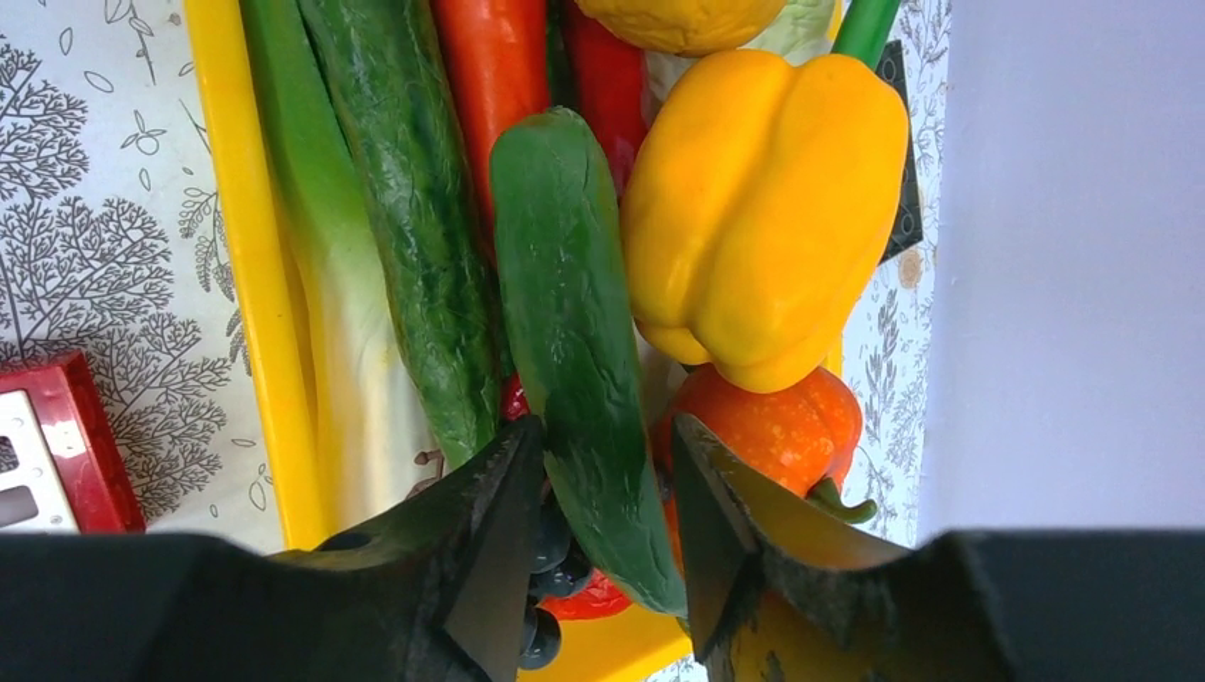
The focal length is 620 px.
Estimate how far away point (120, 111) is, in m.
0.188
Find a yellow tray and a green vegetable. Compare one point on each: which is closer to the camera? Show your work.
Yellow tray: at (621, 647), depth ≈ 25.6 cm
Green vegetable: at (566, 311), depth ≈ 13.4 cm
Depths: 13.4 < 25.6
Answer: green vegetable
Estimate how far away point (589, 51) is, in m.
0.179
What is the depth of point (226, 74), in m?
0.150
